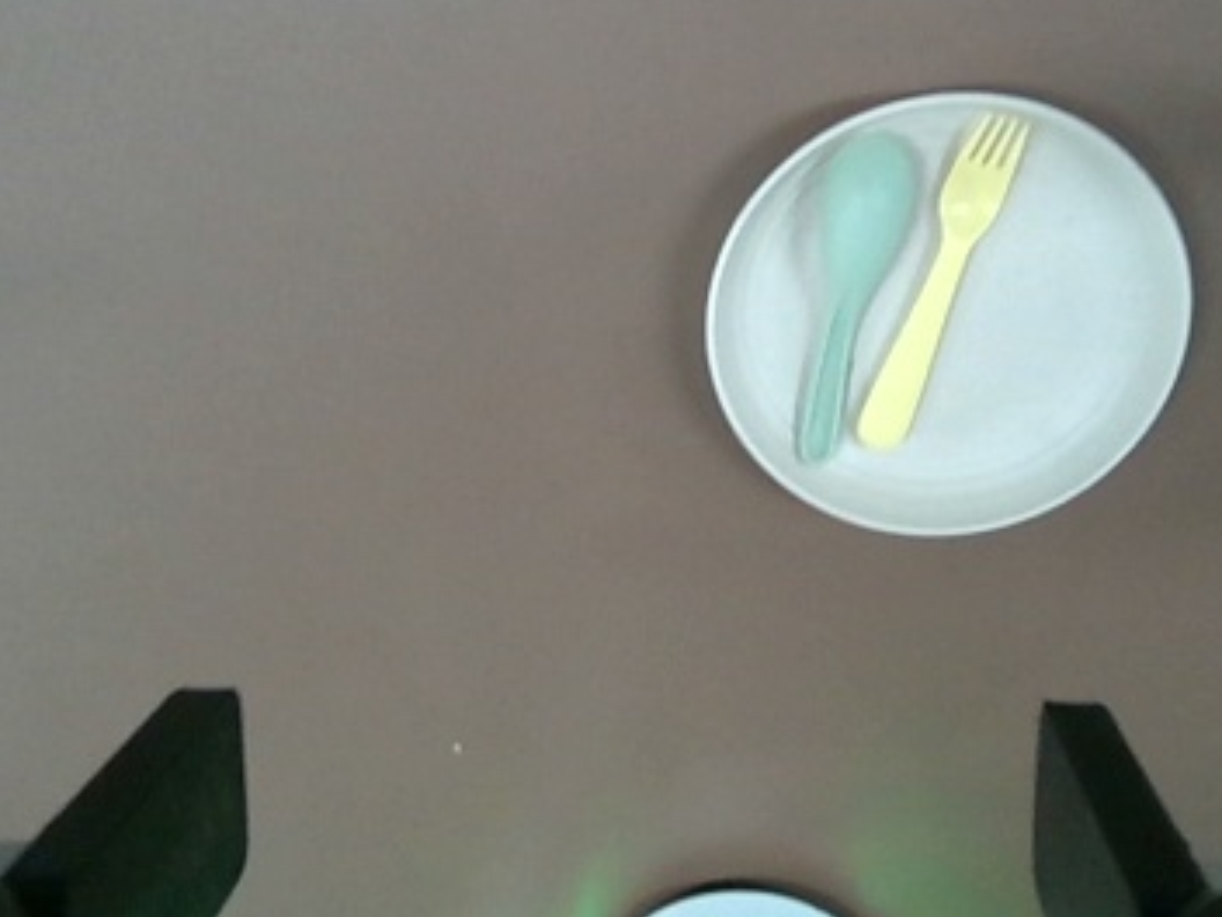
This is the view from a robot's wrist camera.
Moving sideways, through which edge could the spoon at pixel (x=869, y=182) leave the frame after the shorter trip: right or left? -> right
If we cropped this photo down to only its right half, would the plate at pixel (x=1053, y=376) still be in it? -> yes
